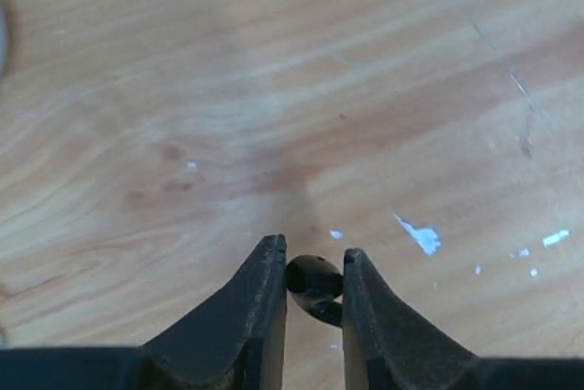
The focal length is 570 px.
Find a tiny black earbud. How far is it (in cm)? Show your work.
Pixel: (315, 282)
Edges: (313, 316), (315, 256)
Size in the image = √((315 - 313)² + (316 - 256)²) = 60 px
Real size ≈ 1.6 cm
Distance from the camera = focal length × real size / size in the image = 570 × 1.6 / 60 = 15.2 cm
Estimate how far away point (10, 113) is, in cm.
18.0
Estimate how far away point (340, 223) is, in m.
0.18
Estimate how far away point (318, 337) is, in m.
0.19
